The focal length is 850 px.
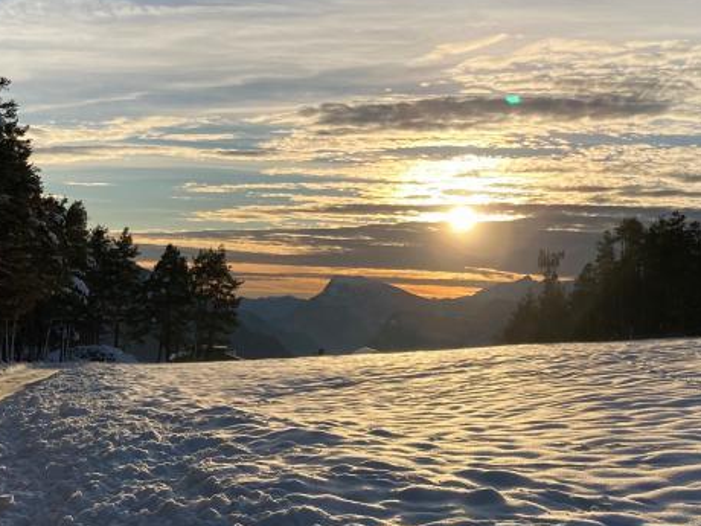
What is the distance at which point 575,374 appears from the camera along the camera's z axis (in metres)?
22.2

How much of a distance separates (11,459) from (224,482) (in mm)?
5821

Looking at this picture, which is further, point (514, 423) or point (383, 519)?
point (514, 423)

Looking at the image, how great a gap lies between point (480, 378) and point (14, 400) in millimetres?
13465

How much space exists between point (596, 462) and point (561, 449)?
3.63 ft

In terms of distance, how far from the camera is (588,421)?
14.0 m

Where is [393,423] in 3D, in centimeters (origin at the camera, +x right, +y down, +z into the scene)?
(86, 294, 1571)

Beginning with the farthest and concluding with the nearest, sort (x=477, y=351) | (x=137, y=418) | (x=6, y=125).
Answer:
(x=6, y=125) → (x=477, y=351) → (x=137, y=418)

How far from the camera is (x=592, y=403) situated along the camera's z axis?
1617cm

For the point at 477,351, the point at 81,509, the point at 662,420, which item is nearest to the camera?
the point at 81,509

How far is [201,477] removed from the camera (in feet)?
36.6

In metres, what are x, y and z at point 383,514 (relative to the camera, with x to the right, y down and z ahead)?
(0.37, 2.58, 8.84)

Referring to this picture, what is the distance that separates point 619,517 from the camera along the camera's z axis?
26.3 feet

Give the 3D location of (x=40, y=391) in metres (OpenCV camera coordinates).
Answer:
(-9.41, 3.96, 28.56)

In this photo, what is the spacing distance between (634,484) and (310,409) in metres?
10.4

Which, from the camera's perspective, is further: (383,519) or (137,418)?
(137,418)

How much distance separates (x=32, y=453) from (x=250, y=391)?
371 inches

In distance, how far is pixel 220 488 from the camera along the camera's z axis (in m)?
10.5

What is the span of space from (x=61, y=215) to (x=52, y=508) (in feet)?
223

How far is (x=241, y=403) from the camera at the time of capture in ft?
68.0

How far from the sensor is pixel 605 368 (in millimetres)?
22943

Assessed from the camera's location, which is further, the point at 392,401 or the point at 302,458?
the point at 392,401

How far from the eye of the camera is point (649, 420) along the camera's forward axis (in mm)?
13485
